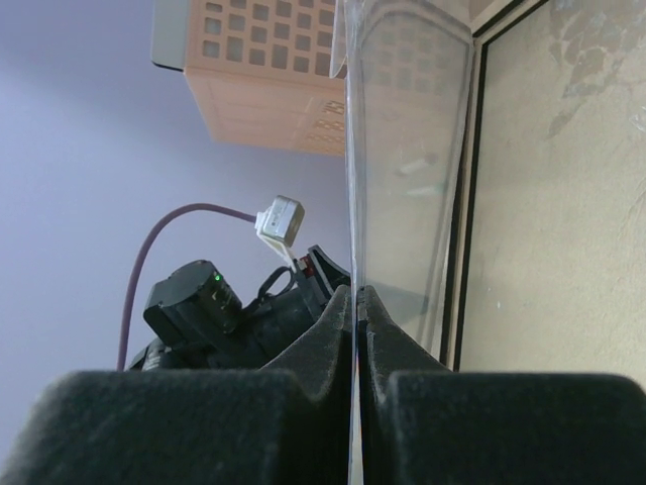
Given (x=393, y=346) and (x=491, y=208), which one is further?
(x=491, y=208)

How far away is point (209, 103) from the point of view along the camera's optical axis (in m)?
0.496

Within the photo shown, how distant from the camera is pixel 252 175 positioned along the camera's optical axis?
840mm

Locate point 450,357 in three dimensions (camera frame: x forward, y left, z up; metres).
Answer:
(0.426, -0.128, -0.114)

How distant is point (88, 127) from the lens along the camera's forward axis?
0.797m

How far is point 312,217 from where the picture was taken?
858 mm

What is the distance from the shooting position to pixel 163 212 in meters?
0.821

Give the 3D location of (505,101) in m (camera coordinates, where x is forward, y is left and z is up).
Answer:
(0.369, -0.158, 0.122)

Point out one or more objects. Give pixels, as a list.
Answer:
- pane (399, 152)

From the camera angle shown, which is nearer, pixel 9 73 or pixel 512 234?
pixel 512 234

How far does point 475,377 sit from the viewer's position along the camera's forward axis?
3.3 cm

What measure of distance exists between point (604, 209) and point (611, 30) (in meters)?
0.111

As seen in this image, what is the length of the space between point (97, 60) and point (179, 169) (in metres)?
0.226

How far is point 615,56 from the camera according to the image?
251 millimetres

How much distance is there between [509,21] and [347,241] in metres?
0.544

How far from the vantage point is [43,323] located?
798 mm

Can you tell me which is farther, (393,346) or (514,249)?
(514,249)

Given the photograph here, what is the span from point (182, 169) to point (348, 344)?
78.6 cm
